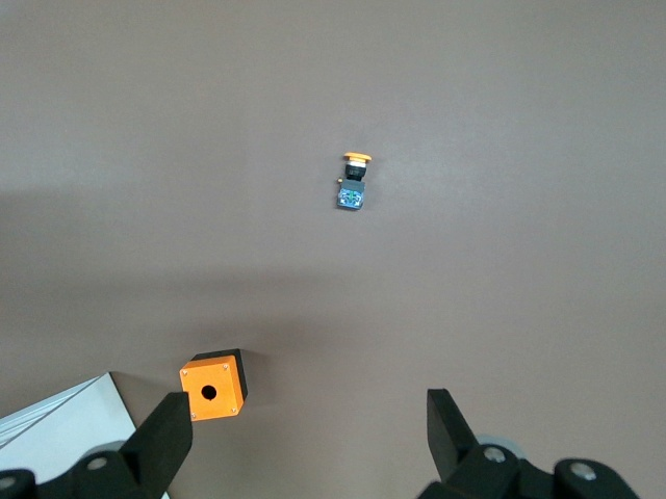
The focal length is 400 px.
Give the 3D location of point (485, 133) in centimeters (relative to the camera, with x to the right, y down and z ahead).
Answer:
(21.8, -17.1, 58.2)

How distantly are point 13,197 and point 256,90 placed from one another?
1.311 feet

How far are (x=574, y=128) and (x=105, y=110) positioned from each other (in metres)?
0.685

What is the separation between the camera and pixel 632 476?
2.083 ft

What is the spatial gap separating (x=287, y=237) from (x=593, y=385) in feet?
1.724

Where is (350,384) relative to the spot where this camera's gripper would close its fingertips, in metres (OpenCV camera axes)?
(0.034, 0.147, 0.462)

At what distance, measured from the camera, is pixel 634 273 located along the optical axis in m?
0.601

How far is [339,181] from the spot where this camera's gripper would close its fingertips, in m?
0.450

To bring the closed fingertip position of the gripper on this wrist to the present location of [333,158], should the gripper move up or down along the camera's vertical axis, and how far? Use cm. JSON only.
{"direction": "up", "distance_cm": 19.5}

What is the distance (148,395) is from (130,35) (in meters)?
0.541

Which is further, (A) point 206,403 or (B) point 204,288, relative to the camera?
(B) point 204,288

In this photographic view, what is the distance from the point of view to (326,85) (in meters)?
0.577

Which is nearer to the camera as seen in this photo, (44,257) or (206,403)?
(206,403)

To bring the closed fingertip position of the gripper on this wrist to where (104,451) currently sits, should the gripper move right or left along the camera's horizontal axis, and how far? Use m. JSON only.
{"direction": "left", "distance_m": 0.051}

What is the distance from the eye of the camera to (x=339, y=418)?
632mm

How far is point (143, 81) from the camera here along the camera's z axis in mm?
580

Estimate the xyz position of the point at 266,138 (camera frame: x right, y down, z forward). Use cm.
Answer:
(-10.0, -16.4, 58.7)

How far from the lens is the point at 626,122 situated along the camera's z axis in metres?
0.578

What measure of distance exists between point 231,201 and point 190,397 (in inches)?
11.32

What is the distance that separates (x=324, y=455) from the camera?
0.639 m

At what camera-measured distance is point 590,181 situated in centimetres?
58.7

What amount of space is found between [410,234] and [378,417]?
0.292 metres

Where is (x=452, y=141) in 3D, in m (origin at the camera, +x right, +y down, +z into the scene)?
(0.170, -0.159, 0.584)

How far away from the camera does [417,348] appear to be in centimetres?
61.8
